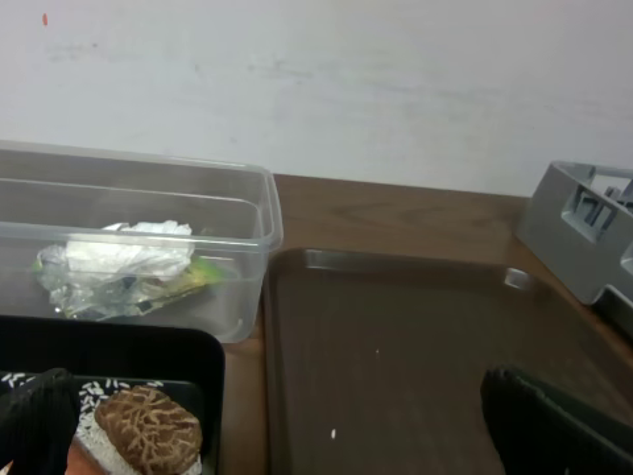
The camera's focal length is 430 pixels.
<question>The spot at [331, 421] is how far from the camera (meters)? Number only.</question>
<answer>0.282</answer>
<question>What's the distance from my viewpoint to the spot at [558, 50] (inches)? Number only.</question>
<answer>23.7</answer>
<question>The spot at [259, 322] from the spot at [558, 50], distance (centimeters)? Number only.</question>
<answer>55.4</answer>
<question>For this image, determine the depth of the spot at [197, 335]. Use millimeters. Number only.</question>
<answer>269</answer>
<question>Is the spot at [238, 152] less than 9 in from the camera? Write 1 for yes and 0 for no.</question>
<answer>0</answer>
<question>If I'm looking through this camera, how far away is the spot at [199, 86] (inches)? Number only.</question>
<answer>21.3</answer>
